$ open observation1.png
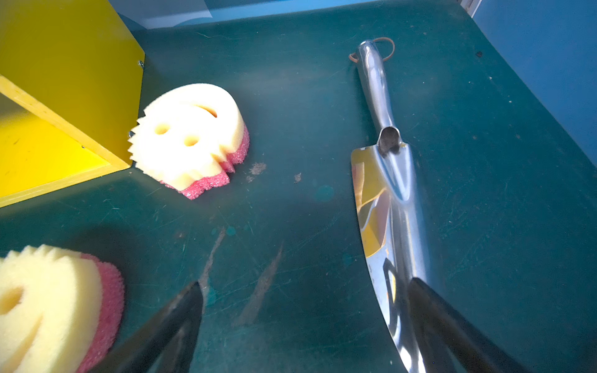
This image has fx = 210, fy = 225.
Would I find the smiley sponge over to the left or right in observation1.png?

Left.

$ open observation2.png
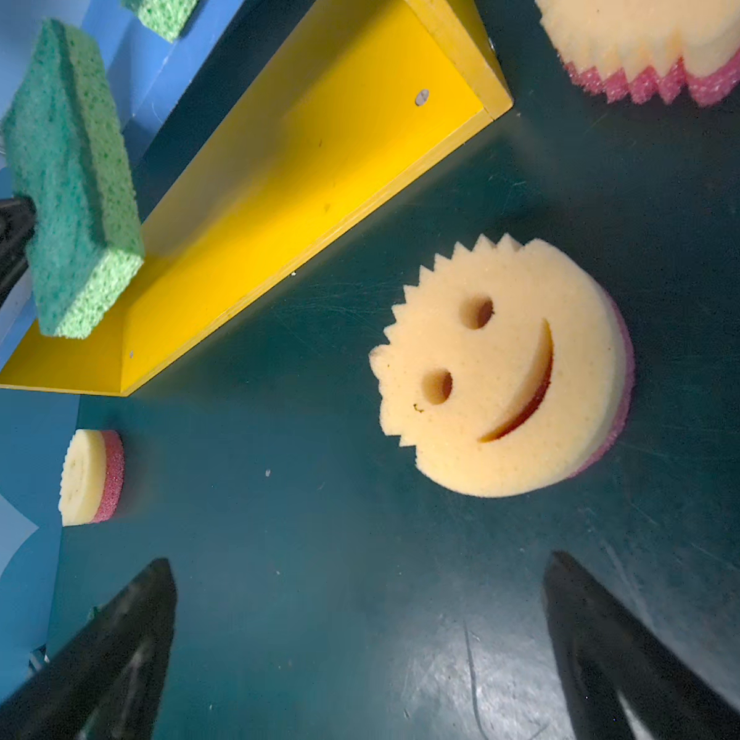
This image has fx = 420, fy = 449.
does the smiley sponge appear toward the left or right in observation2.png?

Right.

